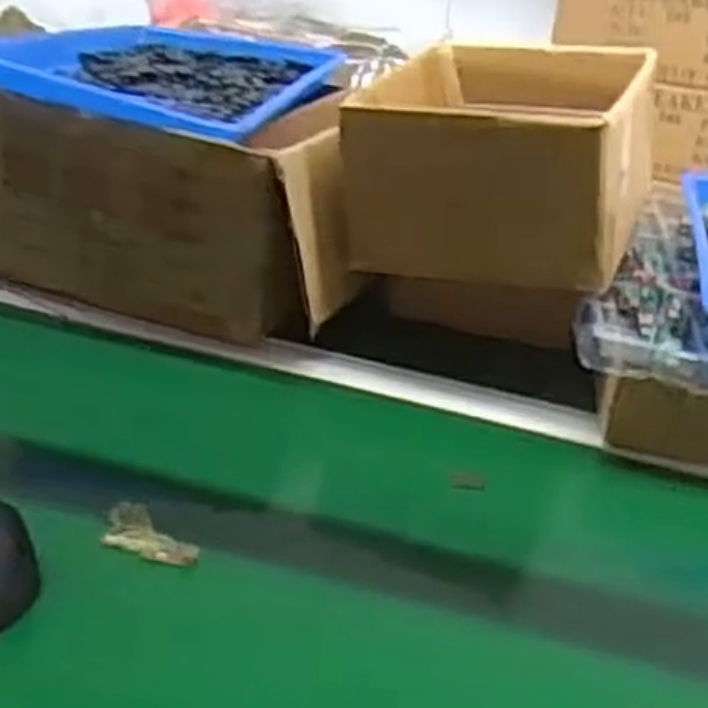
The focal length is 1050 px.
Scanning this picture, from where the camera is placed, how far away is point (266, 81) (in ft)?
3.490

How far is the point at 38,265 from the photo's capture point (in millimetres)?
996

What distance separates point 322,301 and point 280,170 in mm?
118

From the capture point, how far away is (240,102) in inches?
38.95

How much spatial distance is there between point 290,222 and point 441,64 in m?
0.312

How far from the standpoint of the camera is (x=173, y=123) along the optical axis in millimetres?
866

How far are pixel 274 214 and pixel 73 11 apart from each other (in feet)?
5.036

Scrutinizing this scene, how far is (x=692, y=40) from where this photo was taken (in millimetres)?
1967

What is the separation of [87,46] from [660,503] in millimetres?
698

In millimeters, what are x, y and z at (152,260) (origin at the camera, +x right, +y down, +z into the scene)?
(-172, -80, 935)

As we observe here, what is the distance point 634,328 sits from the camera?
2.759 feet

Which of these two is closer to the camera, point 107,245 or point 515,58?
point 107,245

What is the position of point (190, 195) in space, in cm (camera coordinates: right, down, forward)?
(-12.8, -12.6, 86.2)

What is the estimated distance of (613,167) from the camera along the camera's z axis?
828mm

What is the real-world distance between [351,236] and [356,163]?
0.204 feet

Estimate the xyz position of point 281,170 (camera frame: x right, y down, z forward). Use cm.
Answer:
(-5.5, -14.3, 84.0)

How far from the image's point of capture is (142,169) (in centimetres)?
86.1

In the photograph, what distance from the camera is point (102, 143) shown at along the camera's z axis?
852 mm

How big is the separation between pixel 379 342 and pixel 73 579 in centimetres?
44.2
